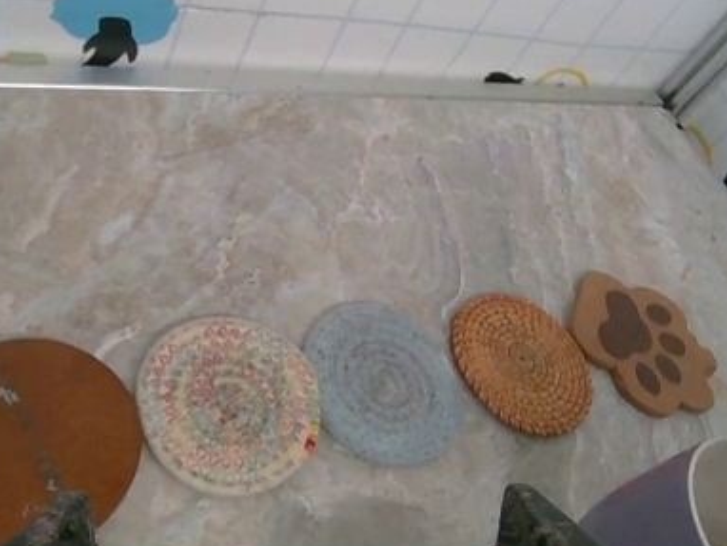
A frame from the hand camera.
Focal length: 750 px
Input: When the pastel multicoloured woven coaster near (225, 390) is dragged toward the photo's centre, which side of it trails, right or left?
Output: left
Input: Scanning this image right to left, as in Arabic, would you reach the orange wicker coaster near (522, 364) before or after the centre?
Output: before
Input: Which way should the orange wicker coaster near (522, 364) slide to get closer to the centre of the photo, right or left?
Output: left
